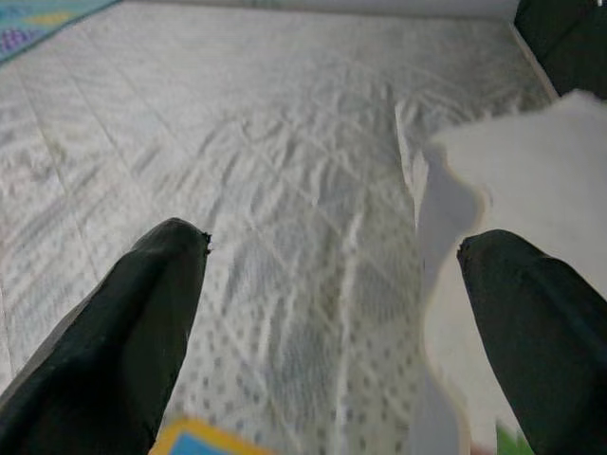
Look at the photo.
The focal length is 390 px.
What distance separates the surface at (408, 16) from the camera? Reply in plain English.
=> From the lens, the surface at (408, 16) is about 109.9 centimeters away.
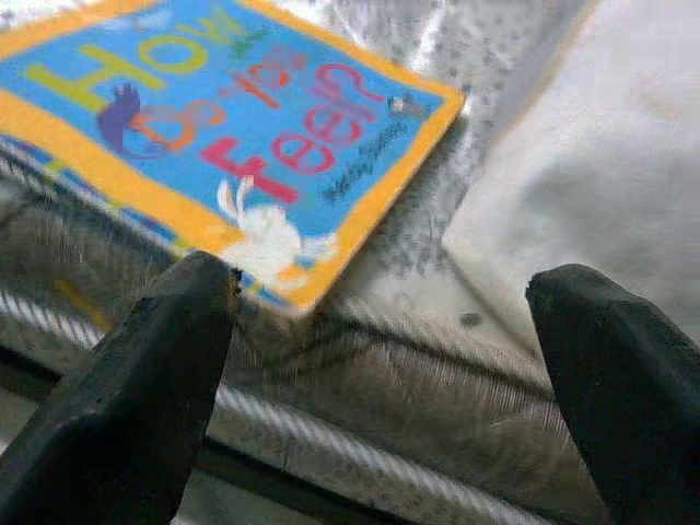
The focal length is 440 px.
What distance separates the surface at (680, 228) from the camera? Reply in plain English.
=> From the lens, the surface at (680, 228) is about 12.7 centimeters away.
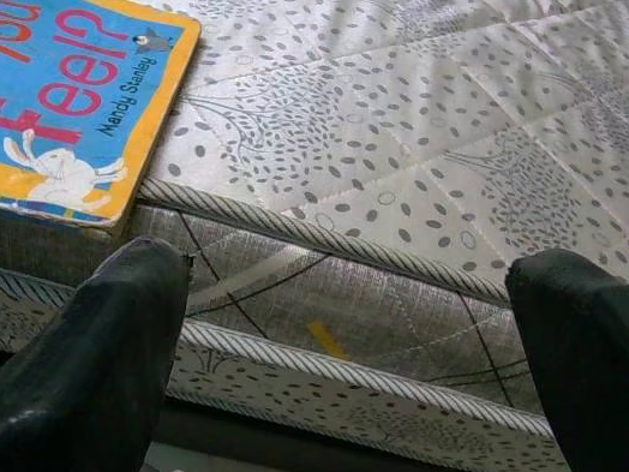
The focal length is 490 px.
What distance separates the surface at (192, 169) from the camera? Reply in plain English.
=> From the lens, the surface at (192, 169) is about 24.3 centimeters away.
